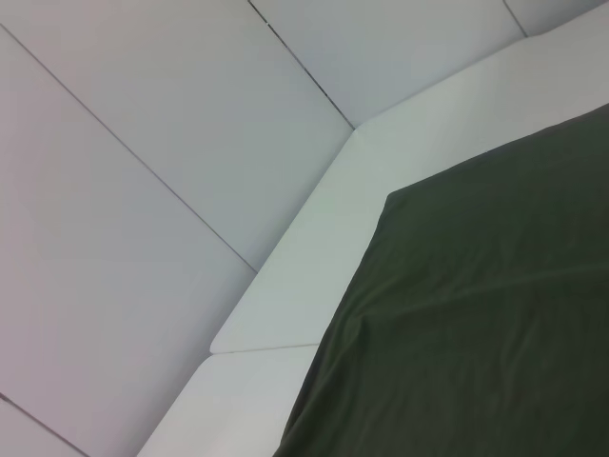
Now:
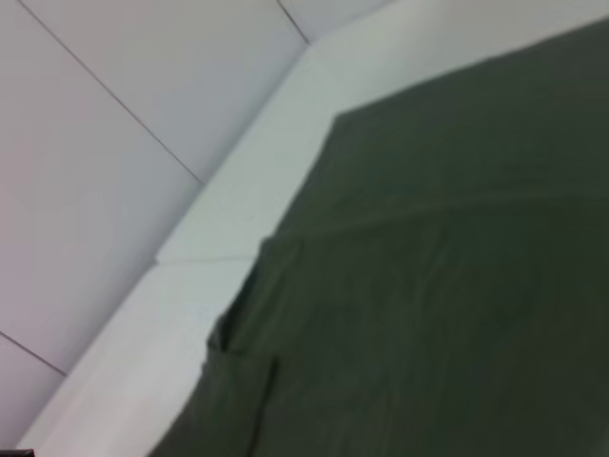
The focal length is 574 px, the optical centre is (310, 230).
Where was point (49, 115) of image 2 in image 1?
[106, 209]
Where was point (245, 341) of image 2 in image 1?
[312, 438]
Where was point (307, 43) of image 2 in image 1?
[353, 128]
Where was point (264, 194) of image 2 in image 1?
[320, 278]
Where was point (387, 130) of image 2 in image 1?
[448, 205]
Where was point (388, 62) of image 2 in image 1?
[440, 139]
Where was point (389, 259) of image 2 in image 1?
[469, 341]
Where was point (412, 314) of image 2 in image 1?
[506, 403]
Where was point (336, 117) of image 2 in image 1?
[390, 196]
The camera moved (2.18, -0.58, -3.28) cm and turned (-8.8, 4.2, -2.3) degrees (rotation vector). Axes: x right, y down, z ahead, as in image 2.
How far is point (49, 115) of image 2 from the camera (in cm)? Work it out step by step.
Same point in image 1: (106, 209)
Lens distortion: small
Corrected for the turn = (106, 209) rotated by (8.8, -4.2, 2.3) degrees = (56, 108)
Shift in x = 56 - 49 = 7 px, too small to triangulate
Depth ≈ 87.5 cm
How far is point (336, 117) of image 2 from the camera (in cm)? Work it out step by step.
Same point in image 1: (390, 196)
Lens distortion: small
Corrected for the turn = (390, 196) rotated by (8.8, -4.2, 2.3) degrees = (352, 109)
Shift in x = 352 - 336 = 16 px
Pixels from centre = 352 - 310 = 42 px
Depth = (focal length × move right - pixels from centre × move ahead) / shift = (574 × 2.18 - 42 × (-3.28)) / 16 = (1251.32 - (-137.76)) / 16 = 1389.08 / 16 = 86.8 cm
